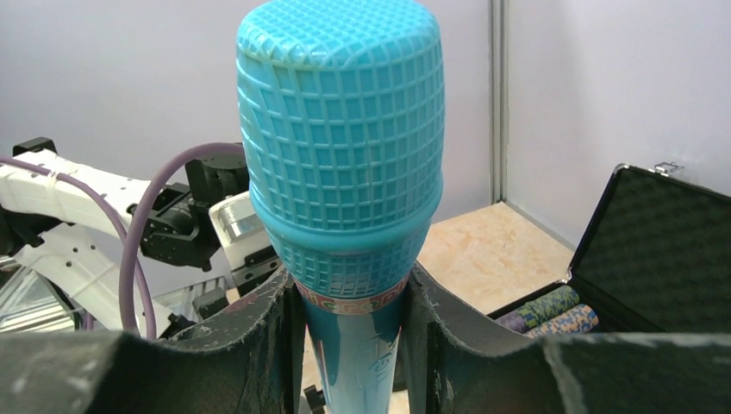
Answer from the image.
the surface at column 459, row 345 camera distance: 2.4 inches.
the surface at column 488, row 228 camera distance: 34.1 inches.
the surface at column 359, row 300 camera distance: 3.9 inches.
the surface at column 55, row 83 camera distance: 24.5 inches.
